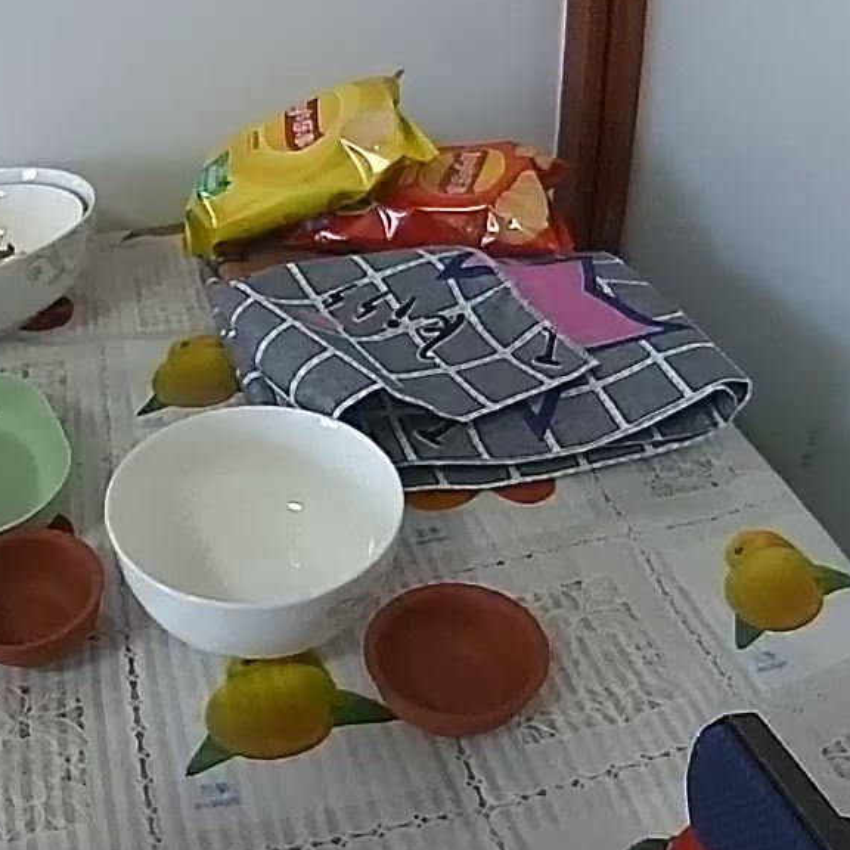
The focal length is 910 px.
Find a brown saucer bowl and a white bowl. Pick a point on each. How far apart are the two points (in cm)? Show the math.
Brown saucer bowl: pixel (458, 657), depth ≈ 35.8 cm
White bowl: pixel (254, 529), depth ≈ 41.0 cm
Gap across the image ≈ 9.7 cm
Depth gap = 41.0 - 35.8 = 5.2 cm
Straight-line distance = √(gap across the image² + depth gap²) = √(9.7² + 5.2²) = 11.0 cm
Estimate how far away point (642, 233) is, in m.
0.75
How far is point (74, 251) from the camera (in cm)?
56.6
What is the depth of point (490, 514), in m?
0.44
